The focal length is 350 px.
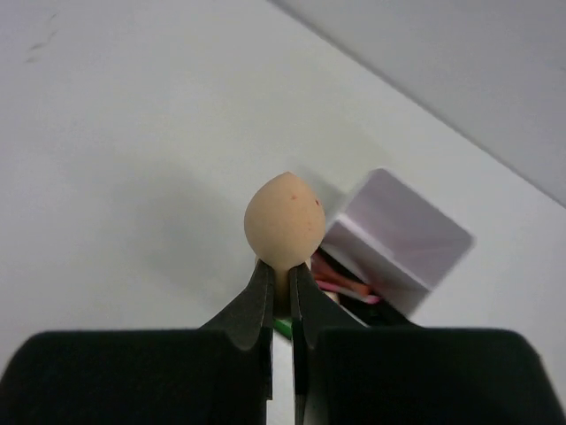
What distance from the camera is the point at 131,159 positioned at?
36.6 centimetres

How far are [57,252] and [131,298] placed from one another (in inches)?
3.39

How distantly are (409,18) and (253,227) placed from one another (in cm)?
31.8

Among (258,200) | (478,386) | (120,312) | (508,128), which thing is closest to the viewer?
(478,386)

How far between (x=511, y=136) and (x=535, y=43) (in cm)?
11.9

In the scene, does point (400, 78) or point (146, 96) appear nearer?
point (146, 96)

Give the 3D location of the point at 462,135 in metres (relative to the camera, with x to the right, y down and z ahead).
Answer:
(0.212, -0.100, 0.425)

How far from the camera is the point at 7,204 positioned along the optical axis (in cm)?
34.1

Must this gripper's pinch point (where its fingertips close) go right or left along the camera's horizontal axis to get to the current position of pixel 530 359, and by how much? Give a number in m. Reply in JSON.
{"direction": "right", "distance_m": 0.025}

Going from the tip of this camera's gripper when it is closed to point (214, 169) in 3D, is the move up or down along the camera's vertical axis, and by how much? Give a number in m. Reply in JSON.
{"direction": "up", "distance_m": 0.073}

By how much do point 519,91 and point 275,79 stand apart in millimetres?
254

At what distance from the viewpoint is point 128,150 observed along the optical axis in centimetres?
36.8

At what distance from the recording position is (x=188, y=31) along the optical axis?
40.2 centimetres

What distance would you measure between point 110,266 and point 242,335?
0.32m

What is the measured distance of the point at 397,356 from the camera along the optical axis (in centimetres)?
3.2

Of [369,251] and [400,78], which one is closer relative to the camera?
[369,251]

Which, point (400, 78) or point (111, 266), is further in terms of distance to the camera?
point (400, 78)

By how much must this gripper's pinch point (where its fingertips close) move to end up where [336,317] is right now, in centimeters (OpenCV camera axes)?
(1.4, 0.3, -6.3)

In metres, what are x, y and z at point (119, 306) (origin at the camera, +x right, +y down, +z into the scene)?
(-0.166, 0.088, 0.338)

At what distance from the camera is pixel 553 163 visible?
1.261 ft

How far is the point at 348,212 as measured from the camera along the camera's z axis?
0.37m

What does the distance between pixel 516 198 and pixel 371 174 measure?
26.5 centimetres

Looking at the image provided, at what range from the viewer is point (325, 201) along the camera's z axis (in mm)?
387

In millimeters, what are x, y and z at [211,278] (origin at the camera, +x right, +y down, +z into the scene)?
(-79, 63, 355)

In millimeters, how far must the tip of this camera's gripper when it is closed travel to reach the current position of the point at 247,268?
219

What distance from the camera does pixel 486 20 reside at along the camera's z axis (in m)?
0.30

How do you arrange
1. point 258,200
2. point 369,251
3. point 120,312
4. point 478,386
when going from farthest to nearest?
1. point 120,312
2. point 369,251
3. point 258,200
4. point 478,386
